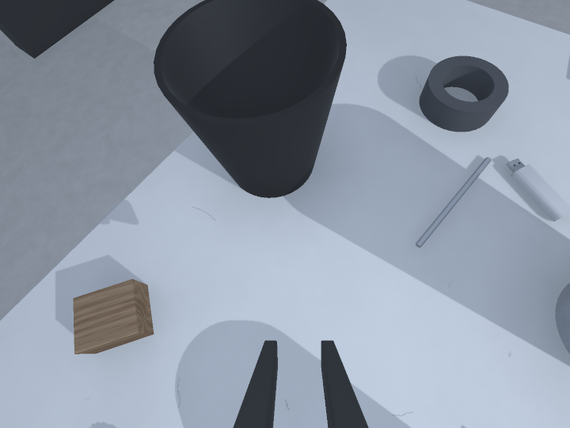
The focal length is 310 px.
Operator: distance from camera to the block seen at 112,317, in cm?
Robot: Estimated at 15.9 centimetres.
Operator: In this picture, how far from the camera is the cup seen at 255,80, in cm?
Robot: I'd estimate 18.7 centimetres.
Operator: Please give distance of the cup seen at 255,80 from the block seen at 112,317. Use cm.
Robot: Somewhere around 15.5 centimetres.
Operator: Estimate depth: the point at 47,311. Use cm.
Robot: Around 18.1 centimetres.
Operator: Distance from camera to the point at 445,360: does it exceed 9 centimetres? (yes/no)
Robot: Yes
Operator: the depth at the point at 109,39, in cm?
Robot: Looks like 169.5 centimetres.
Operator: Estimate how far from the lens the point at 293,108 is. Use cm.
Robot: Estimated at 11.7 centimetres.
